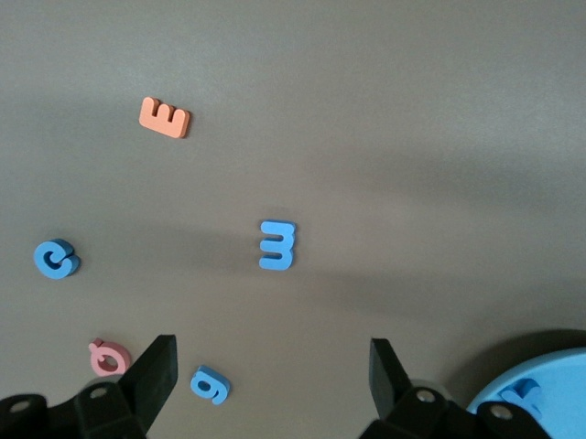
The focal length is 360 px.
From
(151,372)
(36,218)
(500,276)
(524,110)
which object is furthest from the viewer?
(36,218)

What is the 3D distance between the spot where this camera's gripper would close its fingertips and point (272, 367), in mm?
144

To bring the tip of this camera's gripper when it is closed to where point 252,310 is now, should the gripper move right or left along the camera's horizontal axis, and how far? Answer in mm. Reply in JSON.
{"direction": "left", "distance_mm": 24}

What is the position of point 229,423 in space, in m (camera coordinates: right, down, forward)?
(-0.060, 0.180, 0.317)

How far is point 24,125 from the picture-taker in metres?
0.264

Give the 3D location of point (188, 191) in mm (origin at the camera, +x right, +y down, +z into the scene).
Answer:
(-80, -24, 263)

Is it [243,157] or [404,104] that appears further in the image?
[243,157]

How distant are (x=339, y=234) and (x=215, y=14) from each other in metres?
0.170

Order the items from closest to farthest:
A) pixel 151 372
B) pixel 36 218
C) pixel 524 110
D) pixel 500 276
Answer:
pixel 151 372 < pixel 524 110 < pixel 500 276 < pixel 36 218

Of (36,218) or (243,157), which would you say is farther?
(36,218)

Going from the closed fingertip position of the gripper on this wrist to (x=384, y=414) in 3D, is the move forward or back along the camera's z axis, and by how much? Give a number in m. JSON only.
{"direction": "back", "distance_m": 0.041}

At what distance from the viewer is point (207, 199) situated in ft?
0.864

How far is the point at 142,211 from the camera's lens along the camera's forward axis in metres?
0.272

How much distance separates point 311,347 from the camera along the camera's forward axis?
287mm

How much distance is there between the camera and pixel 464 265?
10.07 inches

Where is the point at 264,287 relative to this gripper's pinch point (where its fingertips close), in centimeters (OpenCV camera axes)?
(-1.4, -1.2, 11.3)

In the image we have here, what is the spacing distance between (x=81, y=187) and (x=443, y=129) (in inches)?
10.53

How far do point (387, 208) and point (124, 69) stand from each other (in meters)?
0.208

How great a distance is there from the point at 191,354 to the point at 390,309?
0.558 feet

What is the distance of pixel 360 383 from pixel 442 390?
65 mm

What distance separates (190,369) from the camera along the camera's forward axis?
306mm

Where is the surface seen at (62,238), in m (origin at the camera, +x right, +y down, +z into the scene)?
(-0.189, 0.012, 0.286)

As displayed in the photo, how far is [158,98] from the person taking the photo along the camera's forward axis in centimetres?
24.8

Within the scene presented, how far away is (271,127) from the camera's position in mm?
244

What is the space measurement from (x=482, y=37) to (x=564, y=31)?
0.046m

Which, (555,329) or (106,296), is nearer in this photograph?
(555,329)

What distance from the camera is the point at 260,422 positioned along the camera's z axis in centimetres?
31.2
